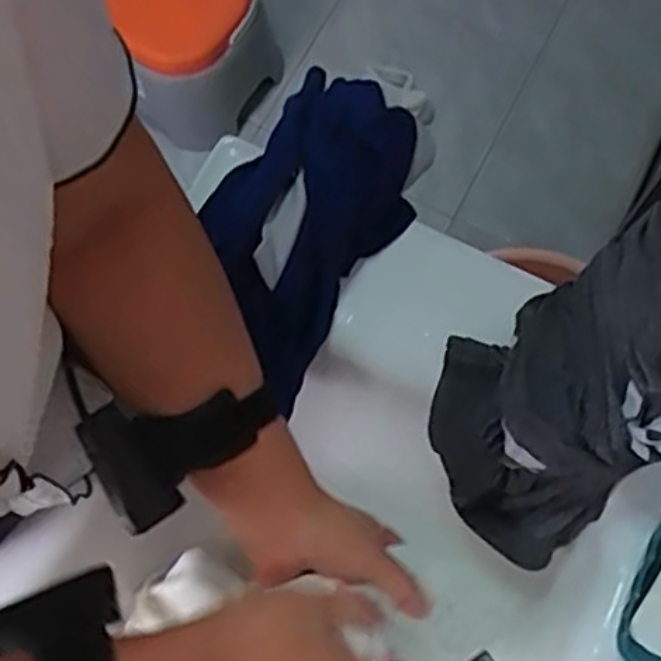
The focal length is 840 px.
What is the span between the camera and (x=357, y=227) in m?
0.590

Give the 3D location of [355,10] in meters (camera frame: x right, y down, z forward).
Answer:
(0.047, -0.580, 1.557)

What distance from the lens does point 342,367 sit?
0.614 meters

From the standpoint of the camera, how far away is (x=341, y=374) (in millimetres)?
616

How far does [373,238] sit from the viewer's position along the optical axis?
23.74 inches

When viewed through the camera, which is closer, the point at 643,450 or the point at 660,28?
the point at 643,450

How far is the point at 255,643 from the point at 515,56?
1317 mm

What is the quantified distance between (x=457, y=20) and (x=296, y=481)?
1.279m

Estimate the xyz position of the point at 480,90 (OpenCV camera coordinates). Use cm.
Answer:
(26.6, -42.3, 149.0)

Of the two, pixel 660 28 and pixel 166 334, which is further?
pixel 660 28

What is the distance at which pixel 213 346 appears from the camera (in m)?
0.461

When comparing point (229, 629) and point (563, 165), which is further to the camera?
point (563, 165)

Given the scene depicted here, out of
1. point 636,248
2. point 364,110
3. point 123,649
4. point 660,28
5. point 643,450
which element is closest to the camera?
point 123,649

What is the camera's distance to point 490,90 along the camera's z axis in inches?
58.62

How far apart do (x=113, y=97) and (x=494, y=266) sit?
1.048 ft

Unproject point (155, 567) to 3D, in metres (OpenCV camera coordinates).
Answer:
(-0.127, 0.172, 0.608)

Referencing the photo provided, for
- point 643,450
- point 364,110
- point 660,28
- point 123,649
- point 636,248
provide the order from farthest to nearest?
point 660,28, point 364,110, point 636,248, point 643,450, point 123,649

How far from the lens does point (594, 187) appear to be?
1.499 m

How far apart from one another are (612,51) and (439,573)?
1166 mm

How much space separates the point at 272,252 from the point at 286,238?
1.6cm

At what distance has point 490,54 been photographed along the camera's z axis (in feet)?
5.016

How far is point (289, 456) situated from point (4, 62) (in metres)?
0.278

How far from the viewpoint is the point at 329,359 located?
614 millimetres
